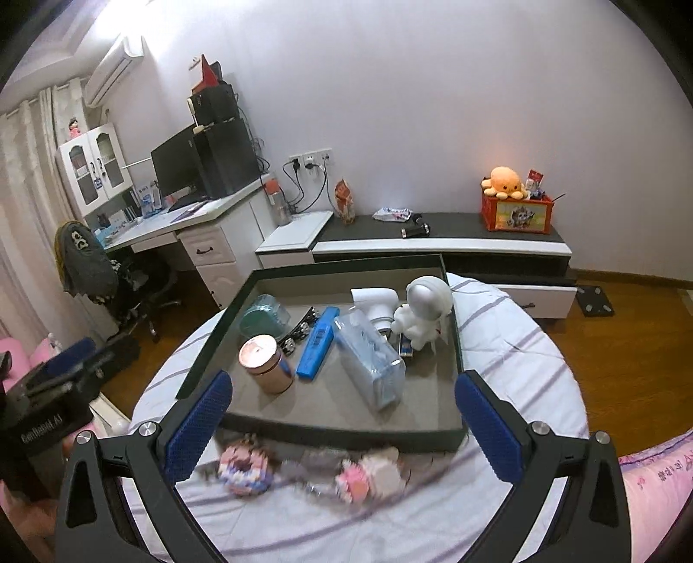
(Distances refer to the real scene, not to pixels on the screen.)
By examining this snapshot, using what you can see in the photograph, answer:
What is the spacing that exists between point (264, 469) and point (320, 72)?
142.8 cm

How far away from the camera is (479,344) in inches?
10.45

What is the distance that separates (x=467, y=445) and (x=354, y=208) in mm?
1342

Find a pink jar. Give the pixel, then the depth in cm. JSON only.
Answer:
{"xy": [264, 361], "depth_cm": 25.0}

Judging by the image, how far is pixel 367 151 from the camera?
1.169 m

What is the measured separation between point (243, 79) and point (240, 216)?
31.55 inches

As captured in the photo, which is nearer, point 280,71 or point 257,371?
point 257,371

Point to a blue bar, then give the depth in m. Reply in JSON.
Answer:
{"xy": [317, 341], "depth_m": 0.307}

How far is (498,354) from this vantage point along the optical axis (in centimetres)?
24.9

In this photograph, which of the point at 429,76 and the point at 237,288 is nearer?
the point at 429,76

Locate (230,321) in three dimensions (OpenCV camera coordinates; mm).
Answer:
(-149, 33, 335)

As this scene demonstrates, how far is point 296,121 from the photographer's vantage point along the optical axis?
44.72 inches

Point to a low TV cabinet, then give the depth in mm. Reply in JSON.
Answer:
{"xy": [437, 242], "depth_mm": 1030}

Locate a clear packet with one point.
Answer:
(367, 355)

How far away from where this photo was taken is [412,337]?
25.8 cm

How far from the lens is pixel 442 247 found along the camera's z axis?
99.8 centimetres

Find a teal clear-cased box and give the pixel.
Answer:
(261, 314)

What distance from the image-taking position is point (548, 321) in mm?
1019

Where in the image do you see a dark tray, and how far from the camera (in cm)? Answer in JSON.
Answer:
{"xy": [346, 430], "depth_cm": 17.7}

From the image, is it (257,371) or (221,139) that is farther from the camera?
(221,139)

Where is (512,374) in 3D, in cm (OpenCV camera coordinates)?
(17.6, 8.0, 22.6)

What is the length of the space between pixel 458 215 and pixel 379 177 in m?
0.437

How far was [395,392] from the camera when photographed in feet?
0.762
